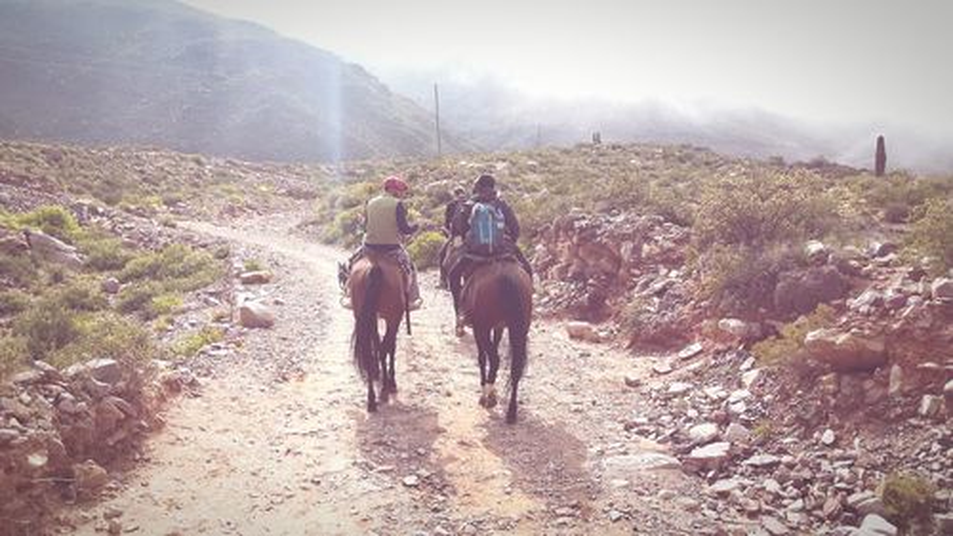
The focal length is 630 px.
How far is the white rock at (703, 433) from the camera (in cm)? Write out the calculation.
Opposite edges: (688, 436), (719, 429)
Physical size ~ 34.6 cm
Size in the image = sqrt((719 - 688)**2 + (436 - 429)**2) = 32 px
Depth = focal length * physical size / size in the image = 630 * 34.6 / 32 = 681.2 cm
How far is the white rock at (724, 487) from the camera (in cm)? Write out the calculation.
Opposite edges: (709, 489), (740, 485)
Physical size ~ 28.9 cm
Size in the image = sqrt((740 - 709)**2 + (489 - 485)**2) = 31 px
Depth = focal length * physical size / size in the image = 630 * 28.9 / 31 = 587.3 cm
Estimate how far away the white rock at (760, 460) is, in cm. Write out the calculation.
Opposite edges: (743, 461), (780, 461)
Physical size ~ 35.3 cm
Size in the image = 780 - 743 = 37 px
Depth = focal length * physical size / size in the image = 630 * 35.3 / 37 = 601.1 cm
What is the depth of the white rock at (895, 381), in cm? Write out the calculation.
Opposite edges: (897, 363), (894, 395)
Physical size ~ 30.0 cm
Size in the image = sqrt((897 - 894)**2 + (395 - 363)**2) = 32 px
Depth = focal length * physical size / size in the image = 630 * 30.0 / 32 = 590.6 cm
